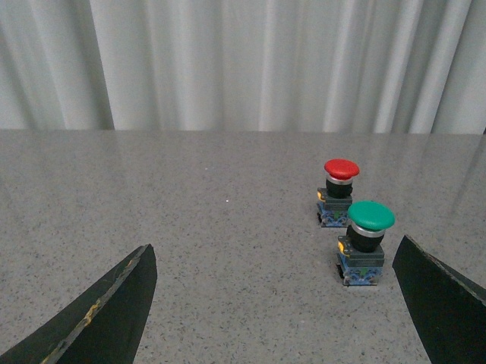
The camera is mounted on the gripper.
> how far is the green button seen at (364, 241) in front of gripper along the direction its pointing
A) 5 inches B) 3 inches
A
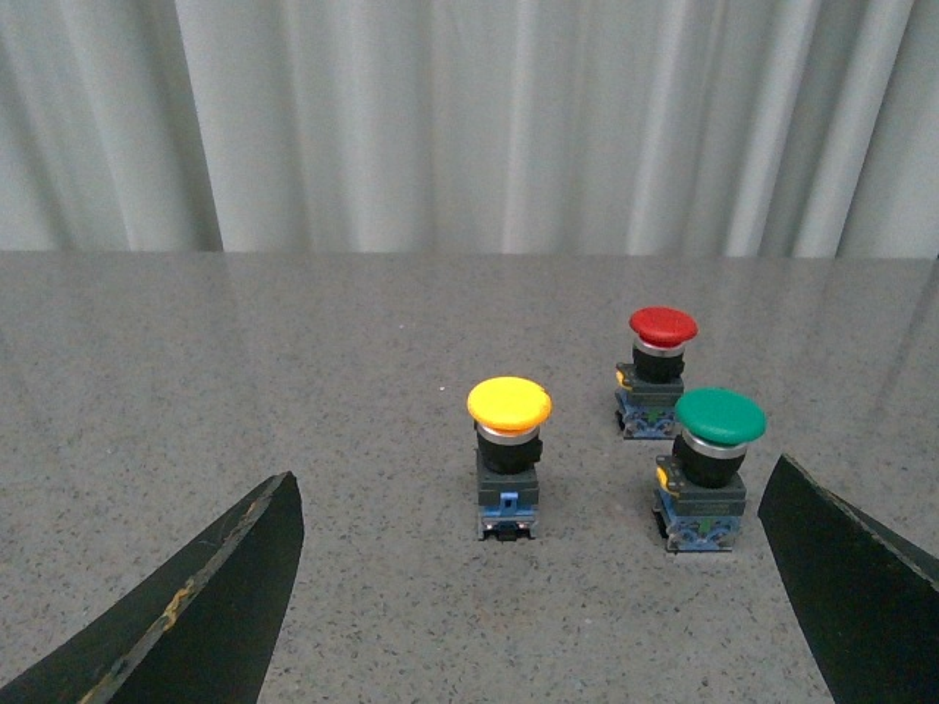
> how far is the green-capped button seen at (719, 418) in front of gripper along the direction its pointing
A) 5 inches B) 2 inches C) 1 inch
A
